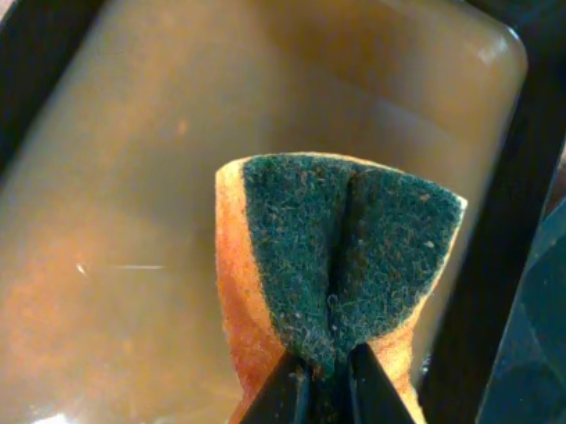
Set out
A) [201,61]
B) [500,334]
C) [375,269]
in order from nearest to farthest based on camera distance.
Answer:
[375,269] → [500,334] → [201,61]

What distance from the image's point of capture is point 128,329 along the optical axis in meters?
0.170

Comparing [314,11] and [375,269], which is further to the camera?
[314,11]

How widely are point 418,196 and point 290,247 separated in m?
0.029

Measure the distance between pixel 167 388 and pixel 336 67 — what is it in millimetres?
144

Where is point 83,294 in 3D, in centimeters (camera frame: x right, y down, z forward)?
(-7.1, 2.9, 16.8)

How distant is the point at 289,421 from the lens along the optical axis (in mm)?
62

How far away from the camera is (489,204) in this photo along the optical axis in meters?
0.191

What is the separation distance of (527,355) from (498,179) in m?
0.081

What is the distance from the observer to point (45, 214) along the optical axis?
6.60 inches

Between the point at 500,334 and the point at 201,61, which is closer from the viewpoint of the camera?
the point at 500,334

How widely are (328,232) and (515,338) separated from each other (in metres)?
0.150

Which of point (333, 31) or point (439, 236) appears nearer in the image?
point (439, 236)

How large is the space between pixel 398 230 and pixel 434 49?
0.142 metres

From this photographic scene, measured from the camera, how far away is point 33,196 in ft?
0.549

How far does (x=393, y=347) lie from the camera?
0.087 m

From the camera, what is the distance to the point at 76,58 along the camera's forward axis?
0.173 metres

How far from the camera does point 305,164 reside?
94mm

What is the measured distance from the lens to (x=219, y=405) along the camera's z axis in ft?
0.565

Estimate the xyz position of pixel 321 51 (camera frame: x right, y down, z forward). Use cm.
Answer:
(1.7, -6.8, 19.1)

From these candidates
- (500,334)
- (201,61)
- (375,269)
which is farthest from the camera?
(201,61)

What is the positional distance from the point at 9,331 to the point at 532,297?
0.690 ft

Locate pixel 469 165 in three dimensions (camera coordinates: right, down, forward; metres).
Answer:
(0.085, -0.021, 0.197)
